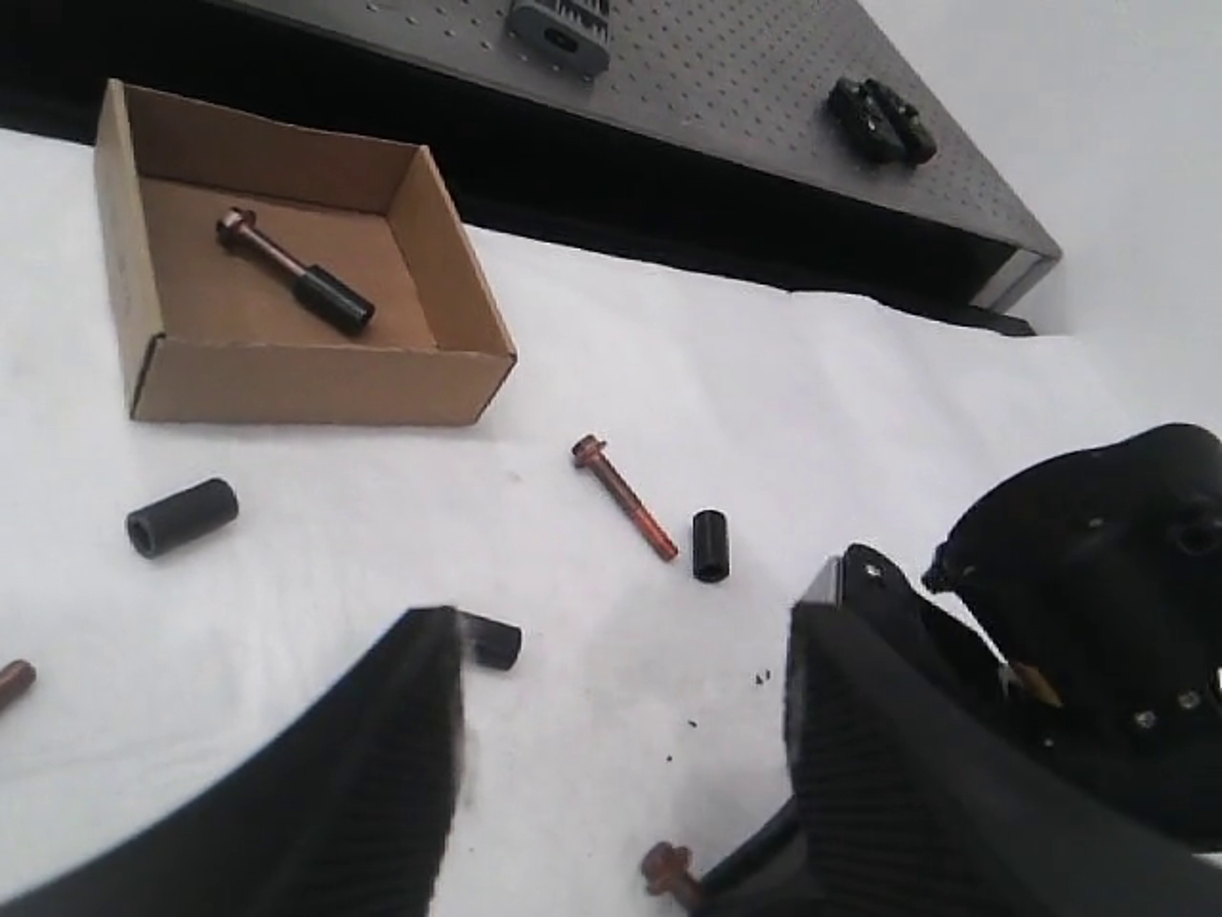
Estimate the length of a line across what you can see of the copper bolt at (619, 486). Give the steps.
Real size ≈ 7.1 cm
Edge pixels: (578, 441), (676, 548)
Size in the image = √((676 - 578)² + (548 - 441)²) = 145 px
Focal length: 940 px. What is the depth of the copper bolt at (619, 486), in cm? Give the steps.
Depth = focal length · real size / size in the image = 940 · 7.1 / 145 = 46.0 cm
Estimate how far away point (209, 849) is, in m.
0.07
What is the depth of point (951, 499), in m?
0.63
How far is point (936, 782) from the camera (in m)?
0.08
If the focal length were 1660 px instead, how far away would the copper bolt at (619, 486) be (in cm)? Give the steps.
Depth = focal length · real size / size in the image = 1660 · 7.1 / 145 = 81.3 cm
